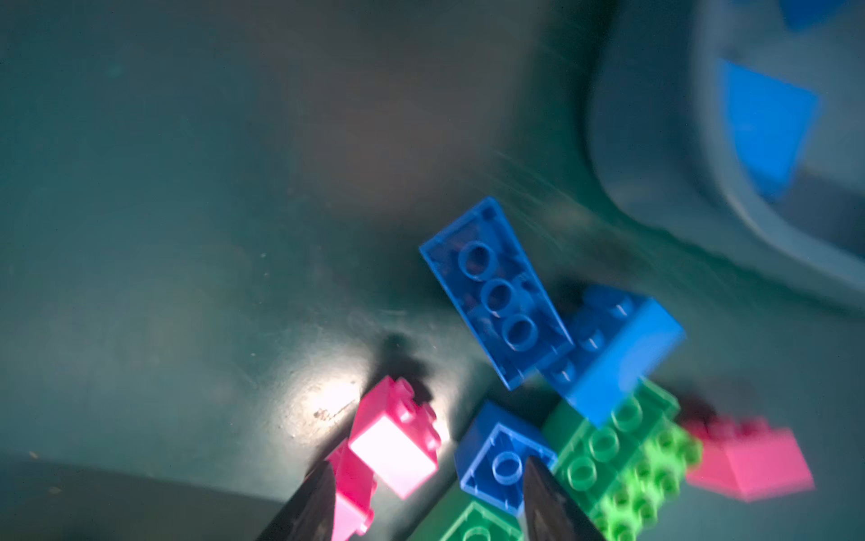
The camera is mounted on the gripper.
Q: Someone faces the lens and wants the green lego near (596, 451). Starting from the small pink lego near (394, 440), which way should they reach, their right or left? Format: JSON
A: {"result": "left"}
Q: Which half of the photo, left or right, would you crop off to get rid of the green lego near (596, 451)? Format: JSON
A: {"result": "right"}
